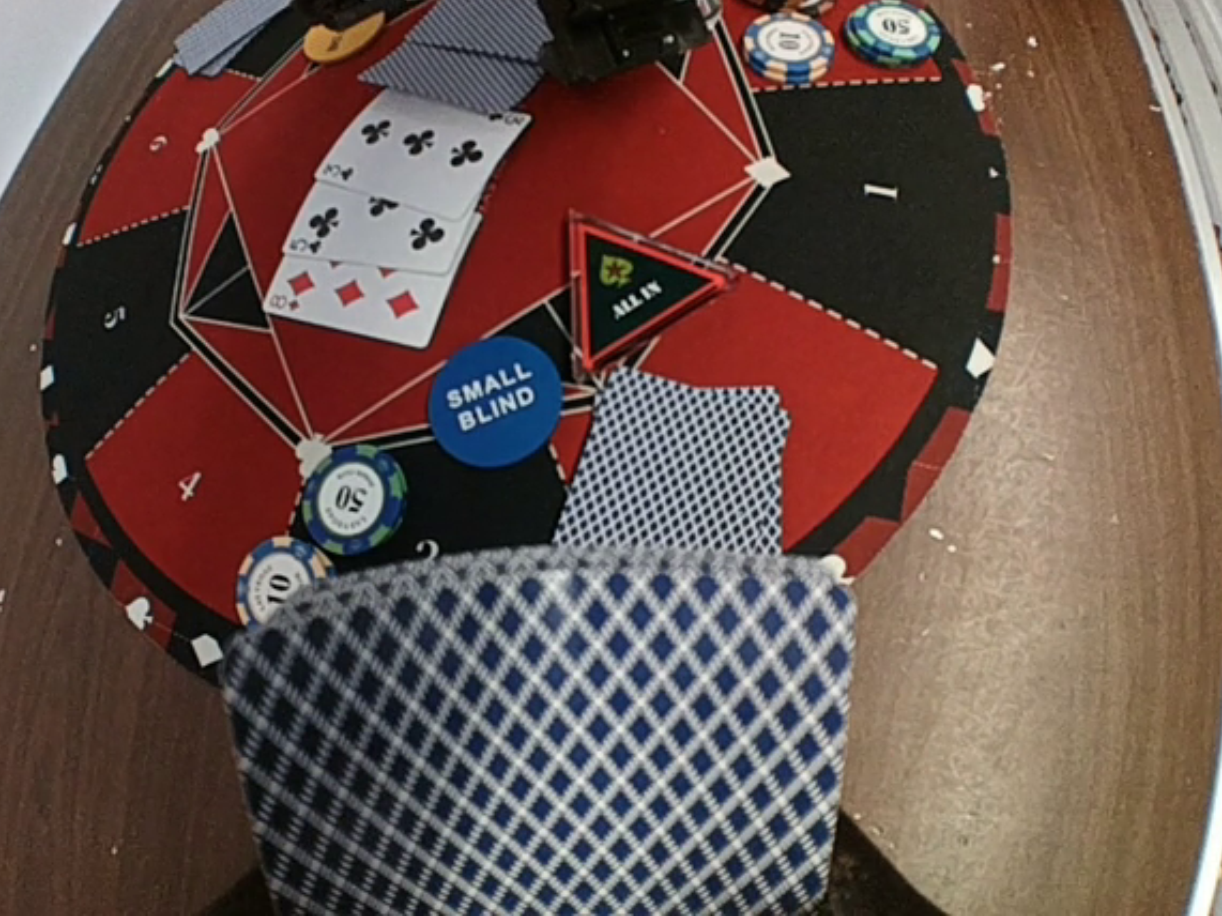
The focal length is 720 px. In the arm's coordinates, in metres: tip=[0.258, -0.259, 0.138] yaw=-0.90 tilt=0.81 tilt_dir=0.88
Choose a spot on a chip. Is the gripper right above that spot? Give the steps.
Chip: pixel (356, 493)
Where the gripper would land: (574, 798)
Gap right in the picture ≈ -0.104 m
Gap up in the picture ≈ 0.080 m
Picture right, in the arm's axes = (cos(yaw), sin(yaw)) = (cos(-0.90), sin(-0.90)) = (0.622, -0.783)
Picture up, in the arm's axes = (-sin(yaw), cos(yaw)) = (0.783, 0.622)
Move = gap right × picture right + gap up × picture up = -0.104 × (0.622, -0.783) + 0.080 × (0.783, 0.622) = (-0.002, 0.131) m
New position = tip + move = (0.258, -0.259) + (-0.002, 0.131) = (0.256, -0.128) m
Length of the move = √((-0.002)² + 0.131²) = 0.131 m
Lined up (within 0.02 m)? 0.131 ≥ 0.02, so no
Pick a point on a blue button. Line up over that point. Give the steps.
Blue button: pixel (497, 392)
Where the gripper would land: (574, 798)
Gap right in the picture ≈ -0.053 m
Gap up in the picture ≈ 0.115 m
Picture right, in the arm's axes = (cos(yaw), sin(yaw)) = (cos(-0.90), sin(-0.90)) = (0.622, -0.783)
Picture up, in the arm's axes = (-sin(yaw), cos(yaw)) = (0.783, 0.622)
Move = gap right × picture right + gap up × picture up = -0.053 × (0.622, -0.783) + 0.115 × (0.783, 0.622) = (0.057, 0.113) m
New position = tip + move = (0.258, -0.259) + (0.057, 0.113) = (0.315, -0.146) m
Length of the move = √(0.057² + 0.113²) = 0.127 m
Lined up before moving (within 0.02 m)? 0.127 ≥ 0.02, so no
